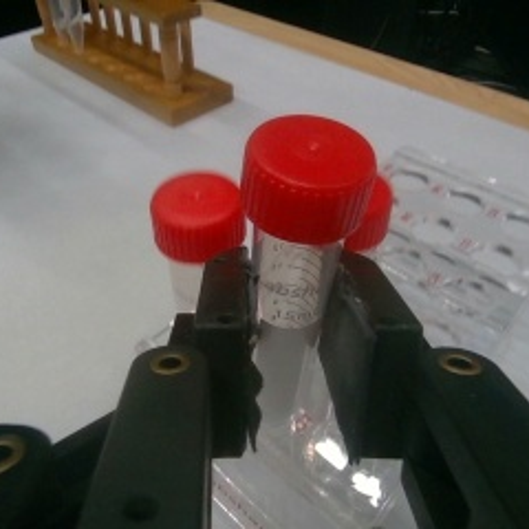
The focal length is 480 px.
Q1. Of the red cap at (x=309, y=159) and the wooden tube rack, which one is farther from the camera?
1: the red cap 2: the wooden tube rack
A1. 2

